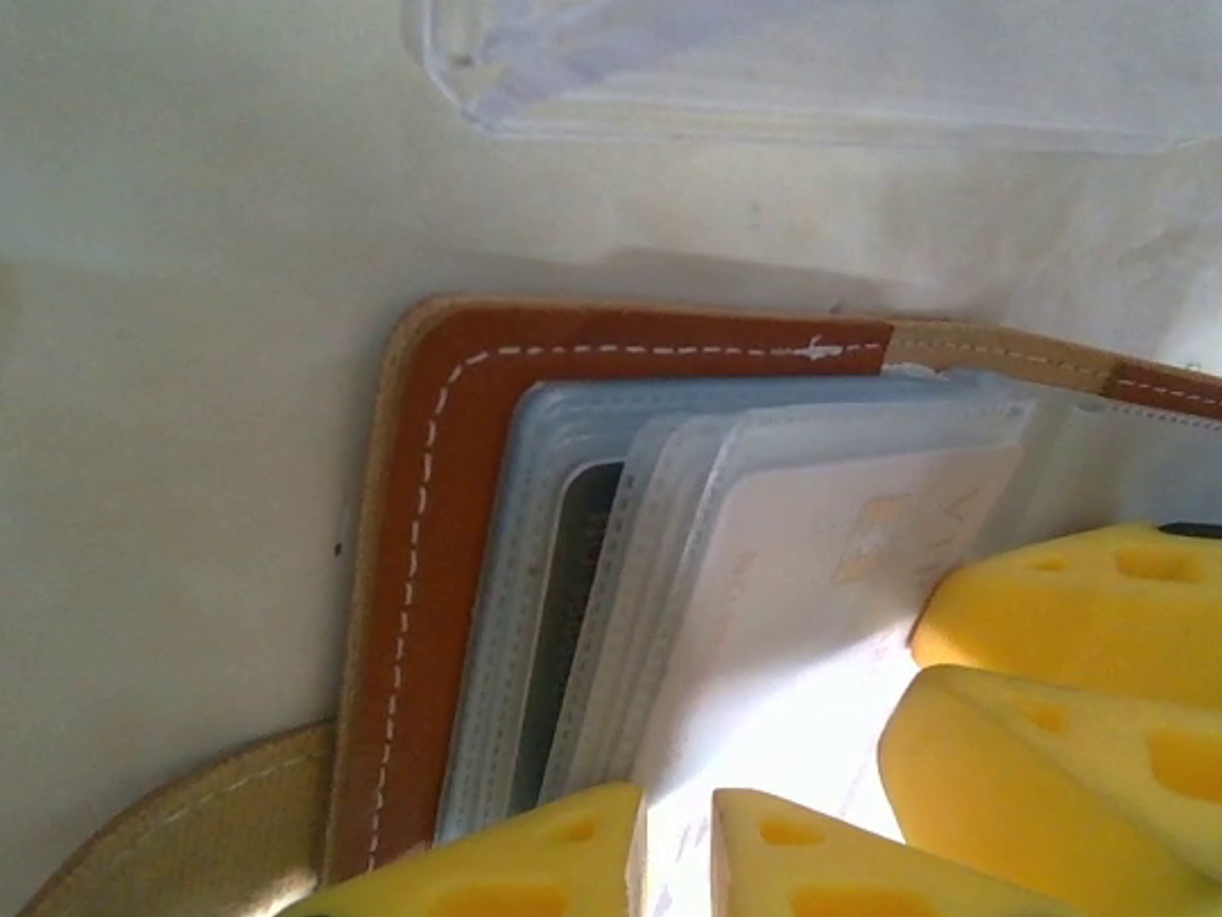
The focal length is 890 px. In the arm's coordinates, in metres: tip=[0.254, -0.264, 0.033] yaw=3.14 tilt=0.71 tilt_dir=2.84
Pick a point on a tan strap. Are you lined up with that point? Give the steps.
Tan strap: pixel (168, 859)
Going straight down, the gripper lands at: (648, 793)
Error right in the image: about -0.042 m
Error up in the image: about 0.013 m, ignoring height (the point only appears below the landing spot because of the viewpoint)
Image right, in the arm's axes = (cos(yaw), sin(yaw)) = (cos(3.14), sin(3.14)) = (-1.000, 0.002)
Image up, in the arm's axes = (-sin(yaw), cos(yaw)) = (-0.002, -1.000)
Move = error right * image right + error up * image up = -0.042 * (-1.000, 0.002) + 0.013 * (-0.002, -1.000) = (0.042, -0.013) m
Goal = tip + move = (0.254, -0.264) + (0.042, -0.013) = (0.296, -0.277) m
Distance to move = sqrt(0.042^2 + (-0.013)^2) = 0.044 m
Lined up (within 0.02 m)? 0.044 >= 0.02, so no
